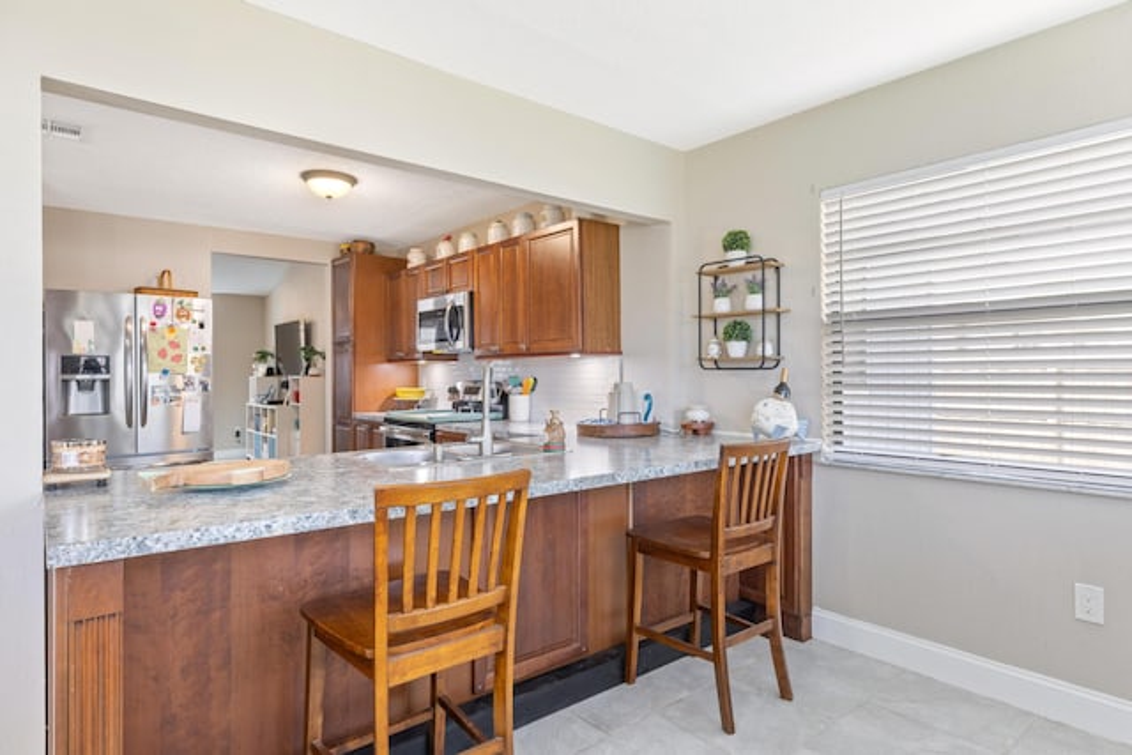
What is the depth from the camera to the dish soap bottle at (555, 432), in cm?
284.9
